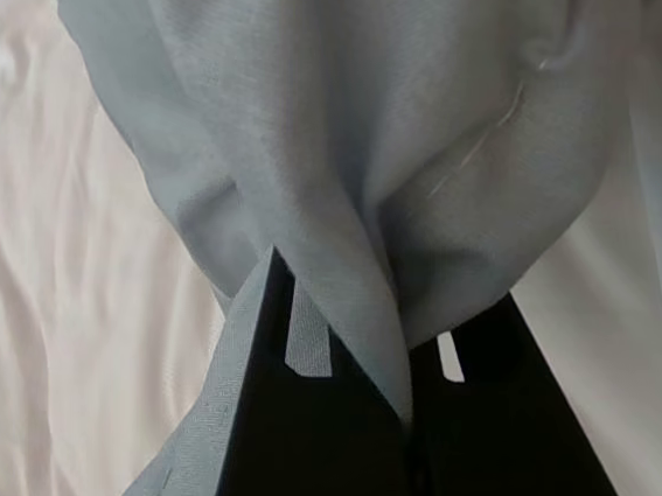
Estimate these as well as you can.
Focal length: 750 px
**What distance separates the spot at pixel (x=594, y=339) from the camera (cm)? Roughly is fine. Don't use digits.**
Twenty-four centimetres.

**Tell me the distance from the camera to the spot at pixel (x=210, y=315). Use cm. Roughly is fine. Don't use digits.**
Thirty-two centimetres.

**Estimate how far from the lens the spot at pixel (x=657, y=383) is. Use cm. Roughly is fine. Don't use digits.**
Twenty-three centimetres.

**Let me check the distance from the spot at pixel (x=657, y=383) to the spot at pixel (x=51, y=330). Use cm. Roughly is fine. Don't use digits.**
Twenty-eight centimetres.

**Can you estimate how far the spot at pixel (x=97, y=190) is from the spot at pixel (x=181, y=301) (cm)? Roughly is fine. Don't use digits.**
Nine centimetres.

